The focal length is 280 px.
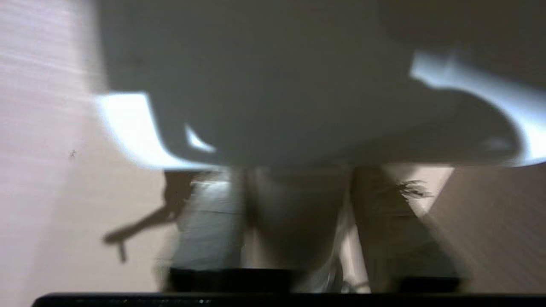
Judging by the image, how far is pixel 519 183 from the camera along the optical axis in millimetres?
194

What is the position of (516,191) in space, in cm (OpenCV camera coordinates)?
(17.6, 2.7, 19.5)

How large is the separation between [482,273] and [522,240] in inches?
1.62

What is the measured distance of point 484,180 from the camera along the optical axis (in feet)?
0.709

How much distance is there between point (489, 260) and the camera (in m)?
0.207

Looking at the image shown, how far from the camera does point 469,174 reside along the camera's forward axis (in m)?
0.228

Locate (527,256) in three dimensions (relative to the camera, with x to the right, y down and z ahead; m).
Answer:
(0.174, 0.071, 0.185)

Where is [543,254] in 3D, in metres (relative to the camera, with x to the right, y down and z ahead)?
(0.177, 0.066, 0.177)

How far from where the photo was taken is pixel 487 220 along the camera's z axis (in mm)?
211

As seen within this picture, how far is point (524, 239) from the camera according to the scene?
0.615 feet

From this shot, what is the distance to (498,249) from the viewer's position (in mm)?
202

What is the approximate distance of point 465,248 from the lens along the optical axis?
22.5 centimetres

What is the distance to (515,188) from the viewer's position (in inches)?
7.73
